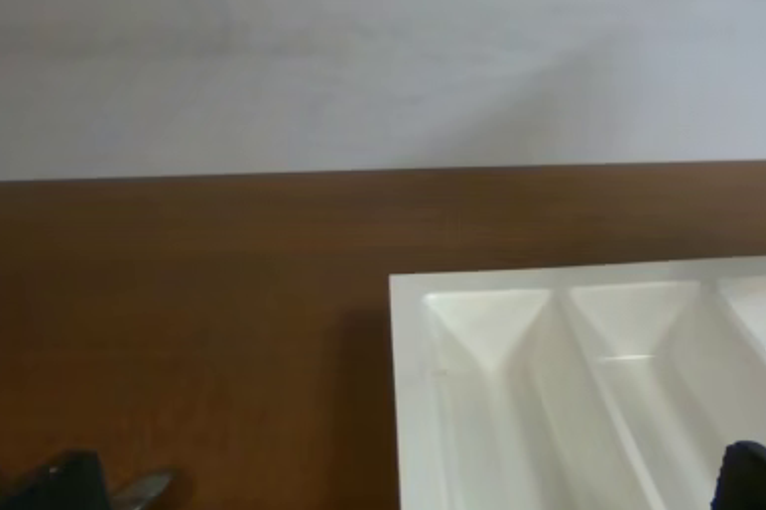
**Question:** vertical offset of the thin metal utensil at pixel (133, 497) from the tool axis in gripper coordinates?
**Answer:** 156 millimeters down

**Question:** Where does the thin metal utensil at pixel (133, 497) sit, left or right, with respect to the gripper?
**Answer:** left

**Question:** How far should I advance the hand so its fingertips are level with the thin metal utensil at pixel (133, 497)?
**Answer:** 141 millimeters

